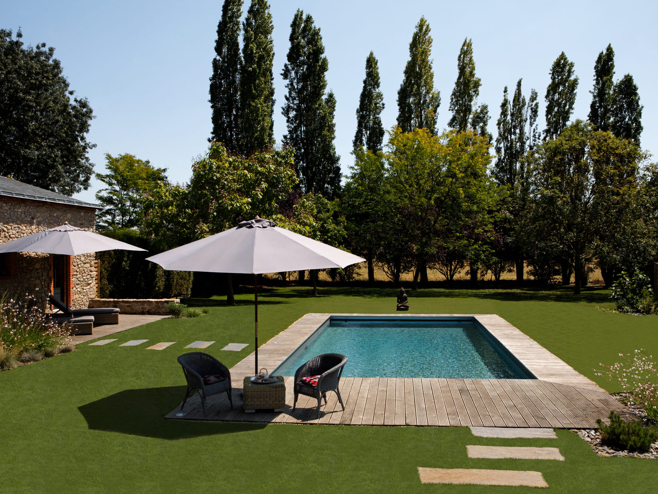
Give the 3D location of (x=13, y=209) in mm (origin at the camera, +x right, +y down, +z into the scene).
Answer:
(-9222, -1084, 13440)

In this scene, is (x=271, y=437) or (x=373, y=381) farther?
(x=373, y=381)

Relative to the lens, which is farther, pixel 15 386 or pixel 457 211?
pixel 457 211

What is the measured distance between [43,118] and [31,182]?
4322mm

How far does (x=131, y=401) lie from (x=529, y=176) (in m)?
24.1

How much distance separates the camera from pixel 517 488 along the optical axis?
4.08m

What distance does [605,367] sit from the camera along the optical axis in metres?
8.52

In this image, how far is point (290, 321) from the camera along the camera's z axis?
47.5ft

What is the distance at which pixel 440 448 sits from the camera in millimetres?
4966

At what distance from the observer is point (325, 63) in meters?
31.0

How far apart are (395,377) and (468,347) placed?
12.8 ft

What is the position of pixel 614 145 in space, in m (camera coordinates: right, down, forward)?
(15.09, -5.36, 23.54)

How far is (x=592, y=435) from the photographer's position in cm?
526

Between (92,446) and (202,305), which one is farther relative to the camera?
(202,305)

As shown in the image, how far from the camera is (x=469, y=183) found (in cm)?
2778

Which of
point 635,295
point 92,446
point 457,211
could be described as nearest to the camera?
point 92,446

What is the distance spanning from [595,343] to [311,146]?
23522 mm

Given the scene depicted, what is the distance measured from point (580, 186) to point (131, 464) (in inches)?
977

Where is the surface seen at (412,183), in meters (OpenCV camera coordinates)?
(5.08, -3.82, 27.19)

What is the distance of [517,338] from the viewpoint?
1119 cm

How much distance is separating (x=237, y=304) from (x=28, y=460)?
14.8 m

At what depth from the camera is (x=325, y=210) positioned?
2893 centimetres

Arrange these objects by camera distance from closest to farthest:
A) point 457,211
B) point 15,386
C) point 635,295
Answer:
point 15,386, point 635,295, point 457,211
